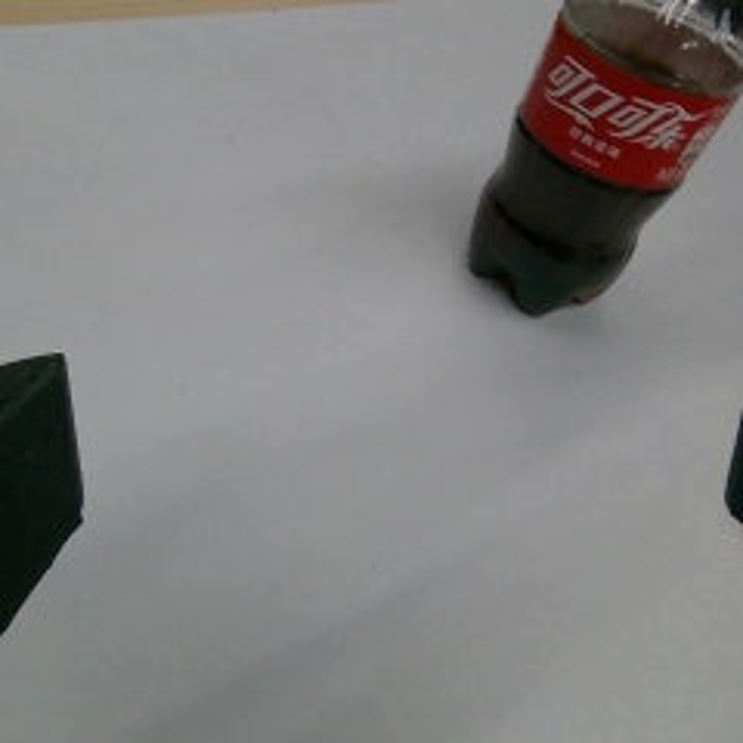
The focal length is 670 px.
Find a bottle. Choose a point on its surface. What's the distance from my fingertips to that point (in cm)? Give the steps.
Where the fingertips would meet: pixel (420, 410), depth ≈ 11.2 cm
Bottle: pixel (648, 66), depth ≈ 18.8 cm
Ahead = object depth − fingertip depth = 18.8 − 11.2 = 7.6 cm
Right of the fingertips ≈ 7.2 cm
Down from the fingertips ≈ -9.3 cm
Total distance = √(ahead² + right² + down²) = √(7.6² + 7.2² + (-9.3)²) = 14.0 cm
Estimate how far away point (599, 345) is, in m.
0.26
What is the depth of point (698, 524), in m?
0.22
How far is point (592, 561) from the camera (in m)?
0.20
